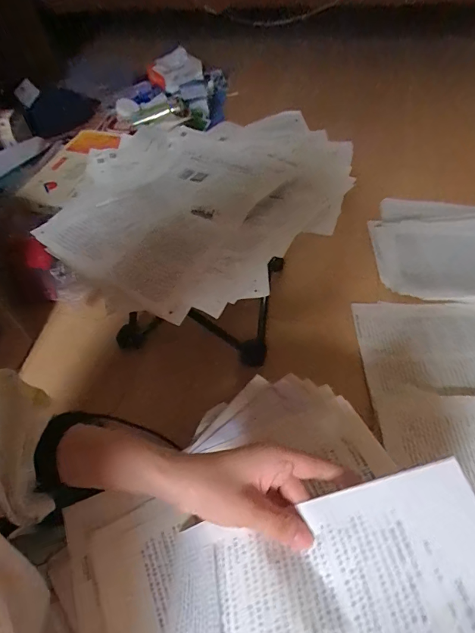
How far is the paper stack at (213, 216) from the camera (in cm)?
52.3
